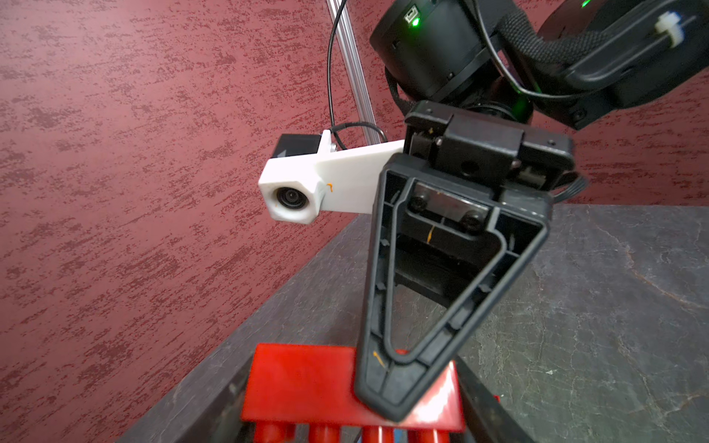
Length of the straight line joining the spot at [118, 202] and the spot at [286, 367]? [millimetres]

distance from the spot at [118, 202] to the spot at [286, 367] is roughly 476mm

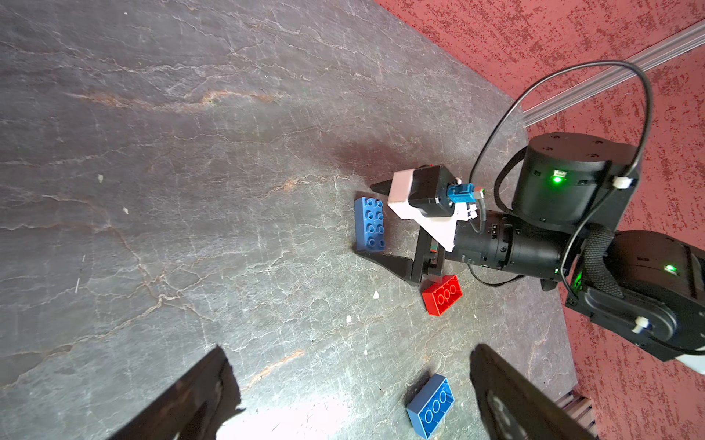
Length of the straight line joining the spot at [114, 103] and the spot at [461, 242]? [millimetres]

distance from the spot at [114, 103] to the spot at [461, 242] is roughly 336mm

